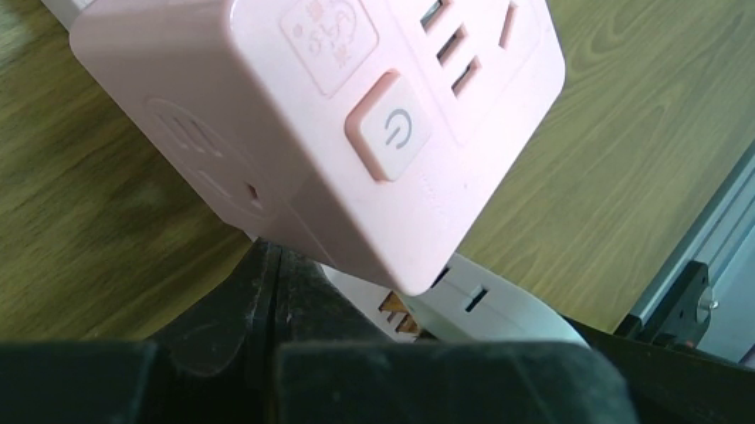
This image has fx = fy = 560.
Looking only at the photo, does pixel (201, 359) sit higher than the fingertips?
No.
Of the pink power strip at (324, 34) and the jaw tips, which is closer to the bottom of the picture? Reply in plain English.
The jaw tips are closer to the bottom edge than the pink power strip at (324, 34).
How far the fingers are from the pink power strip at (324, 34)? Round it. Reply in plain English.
Straight-line range from the fingertips to the pink power strip at (324, 34): 8 cm.
